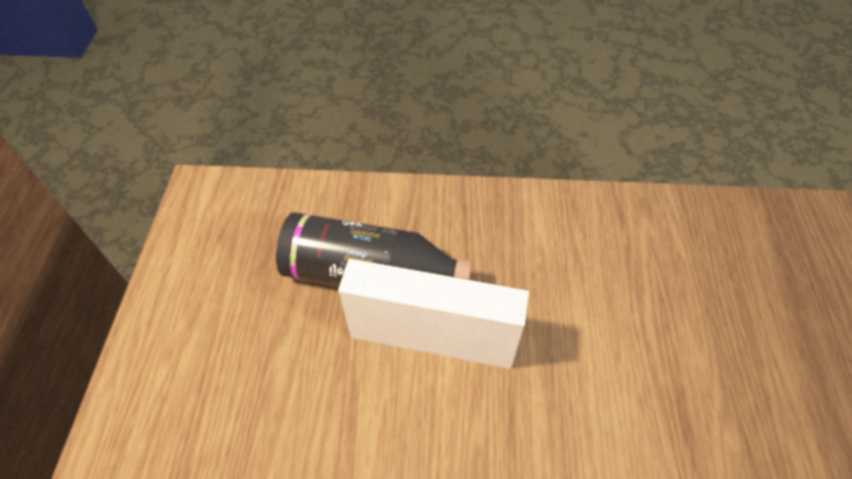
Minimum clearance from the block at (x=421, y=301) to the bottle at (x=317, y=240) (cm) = 0.7
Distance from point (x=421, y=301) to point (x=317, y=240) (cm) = 12.8
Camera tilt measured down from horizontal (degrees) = 56
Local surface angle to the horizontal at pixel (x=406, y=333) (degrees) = 90
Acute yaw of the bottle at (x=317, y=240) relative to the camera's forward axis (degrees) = 78
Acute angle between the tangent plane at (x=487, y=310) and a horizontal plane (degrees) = 1
